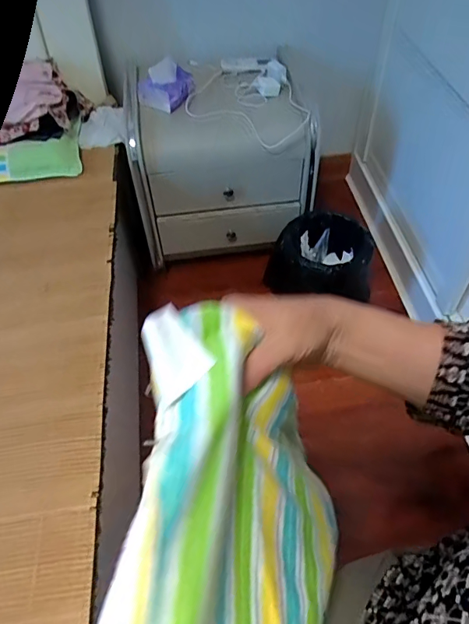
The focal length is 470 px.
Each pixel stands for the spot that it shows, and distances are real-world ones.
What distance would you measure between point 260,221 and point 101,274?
0.579 metres

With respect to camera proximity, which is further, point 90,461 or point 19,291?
point 19,291

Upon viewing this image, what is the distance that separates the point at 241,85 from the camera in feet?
4.178

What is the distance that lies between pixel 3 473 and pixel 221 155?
34.70 inches

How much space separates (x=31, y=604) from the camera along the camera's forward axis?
55.3 centimetres

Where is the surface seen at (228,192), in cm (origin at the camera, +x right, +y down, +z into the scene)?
(-1.6, -32.2, 125.9)

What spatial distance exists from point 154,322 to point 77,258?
0.689 m

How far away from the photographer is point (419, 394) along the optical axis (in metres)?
0.383

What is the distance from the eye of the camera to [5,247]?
37.69 inches

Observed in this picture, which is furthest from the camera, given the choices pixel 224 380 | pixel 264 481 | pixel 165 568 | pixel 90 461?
pixel 90 461

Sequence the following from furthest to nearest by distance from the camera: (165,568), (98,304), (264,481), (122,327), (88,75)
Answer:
1. (122,327)
2. (88,75)
3. (98,304)
4. (264,481)
5. (165,568)

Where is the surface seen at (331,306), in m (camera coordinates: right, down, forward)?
(0.077, -0.004, 0.369)

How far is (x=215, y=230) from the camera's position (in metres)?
1.336

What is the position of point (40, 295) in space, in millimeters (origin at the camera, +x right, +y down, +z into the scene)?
(-358, -31, 861)

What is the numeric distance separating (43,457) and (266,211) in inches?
34.81

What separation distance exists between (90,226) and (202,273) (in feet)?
1.615

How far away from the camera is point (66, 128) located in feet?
3.686

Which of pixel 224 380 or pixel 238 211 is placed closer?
pixel 224 380

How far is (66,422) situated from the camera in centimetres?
71.0

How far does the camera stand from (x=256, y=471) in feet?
1.047

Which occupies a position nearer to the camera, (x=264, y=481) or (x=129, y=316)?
(x=264, y=481)

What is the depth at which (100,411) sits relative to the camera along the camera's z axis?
715mm

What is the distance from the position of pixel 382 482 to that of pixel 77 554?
2.156ft
